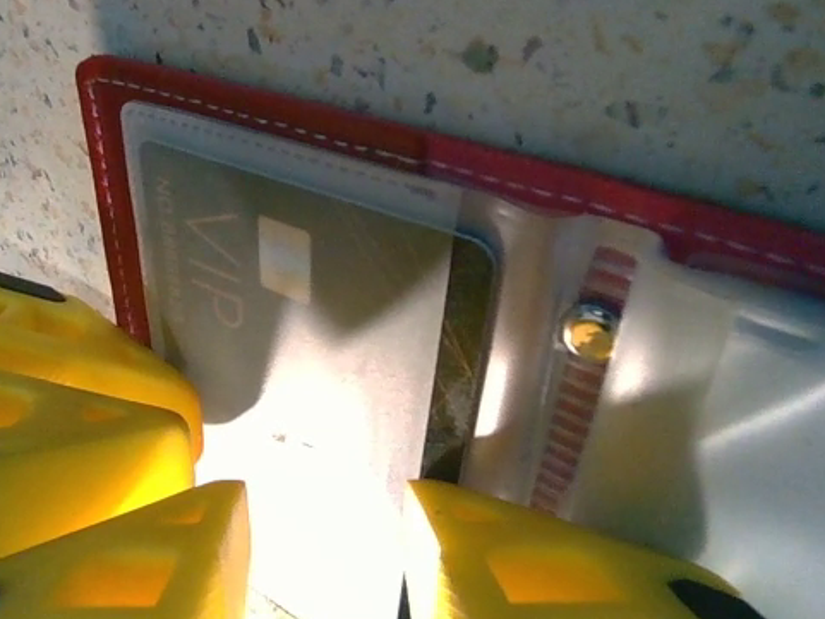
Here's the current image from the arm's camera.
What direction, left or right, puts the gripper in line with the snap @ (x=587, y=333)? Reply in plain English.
The side of the gripper that the snap @ (x=587, y=333) is on is the right.
